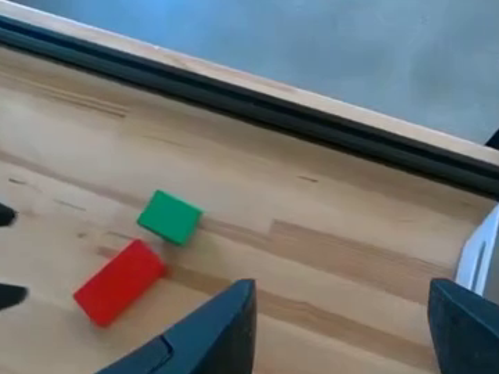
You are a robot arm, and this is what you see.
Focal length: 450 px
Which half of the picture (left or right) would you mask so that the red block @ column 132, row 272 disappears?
left
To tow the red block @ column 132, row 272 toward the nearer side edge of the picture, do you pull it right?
no
